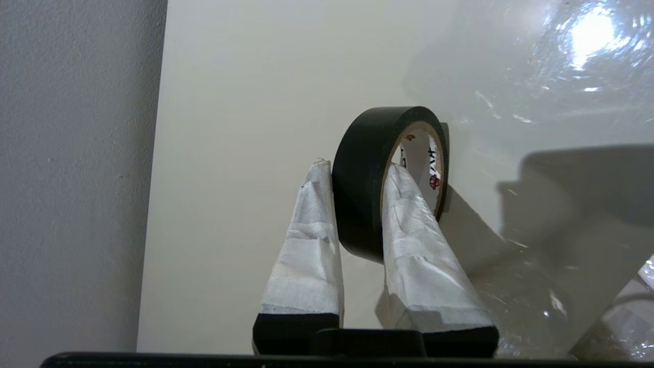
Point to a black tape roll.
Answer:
(365, 179)

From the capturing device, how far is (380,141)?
123 millimetres

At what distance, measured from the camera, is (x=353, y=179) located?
4.81 inches

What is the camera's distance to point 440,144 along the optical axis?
0.540 ft
